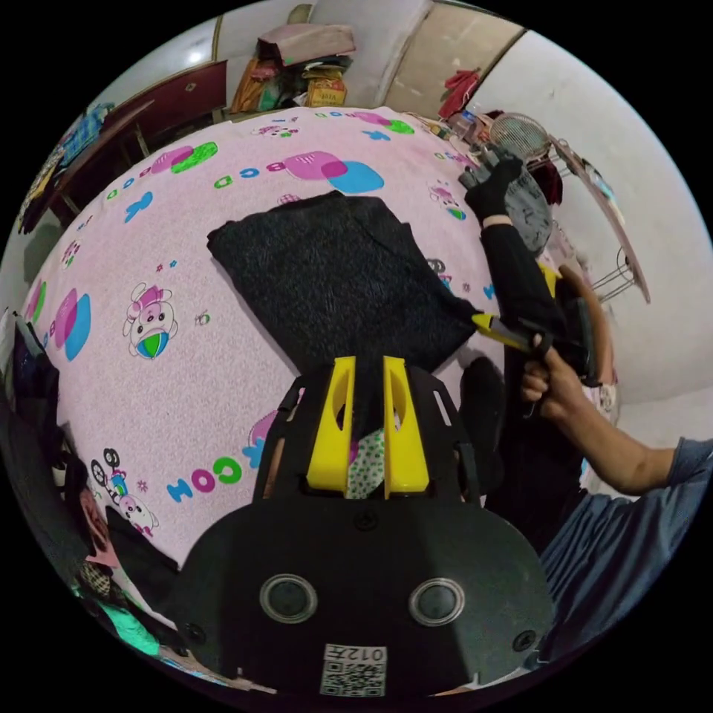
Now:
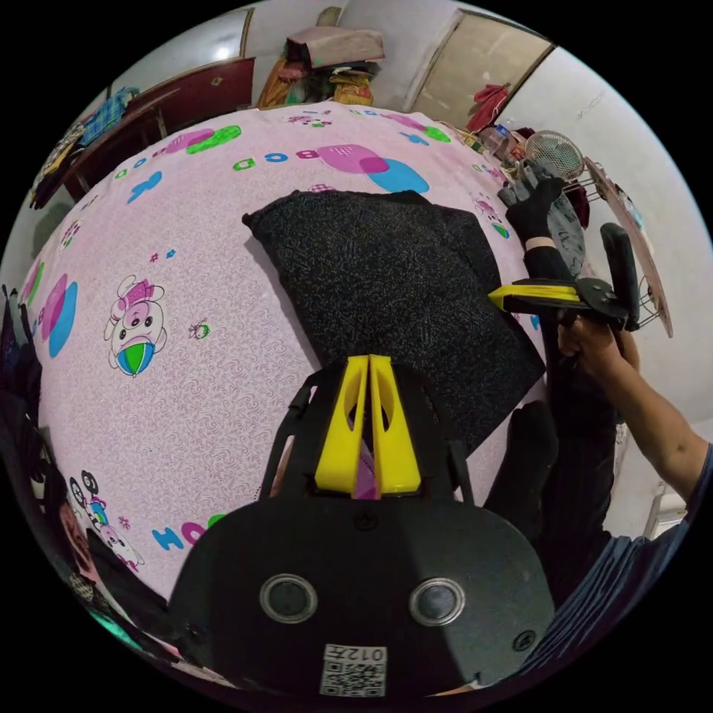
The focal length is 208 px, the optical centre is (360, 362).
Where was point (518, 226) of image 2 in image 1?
[476, 206]
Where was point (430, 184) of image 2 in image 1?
[386, 180]
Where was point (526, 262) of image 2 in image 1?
[483, 240]
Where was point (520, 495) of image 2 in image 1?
[471, 439]
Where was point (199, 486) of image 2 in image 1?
[206, 435]
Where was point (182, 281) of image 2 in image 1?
[186, 284]
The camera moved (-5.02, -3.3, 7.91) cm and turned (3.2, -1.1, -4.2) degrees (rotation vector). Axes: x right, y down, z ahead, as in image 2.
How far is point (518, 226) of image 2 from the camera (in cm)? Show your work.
Match in image 1: (476, 206)
Lens distortion: too large to triangulate
Depth by eye ≈ 39.0 cm
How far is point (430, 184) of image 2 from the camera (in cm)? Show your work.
Match in image 1: (386, 180)
Lens distortion: too large to triangulate
Depth by eye ≈ 34.4 cm
